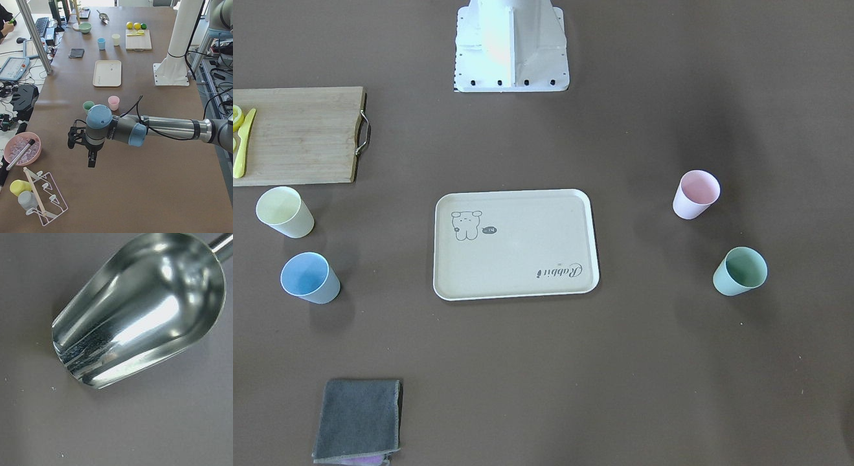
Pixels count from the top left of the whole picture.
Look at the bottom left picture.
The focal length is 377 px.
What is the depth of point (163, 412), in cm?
34.5
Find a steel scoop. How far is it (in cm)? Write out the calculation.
Position in the image: (142, 308)
Opposite edges: (140, 234), (219, 314)
Span in the image = √((219 - 140)² + (314 - 234)²) = 112 px
Actual span ≈ 9.0 cm
Distance from the camera = focal length × actual span / span in the image = 377 × 9.0 / 112 = 30.3 cm
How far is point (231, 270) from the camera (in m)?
0.336
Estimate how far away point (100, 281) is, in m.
0.308
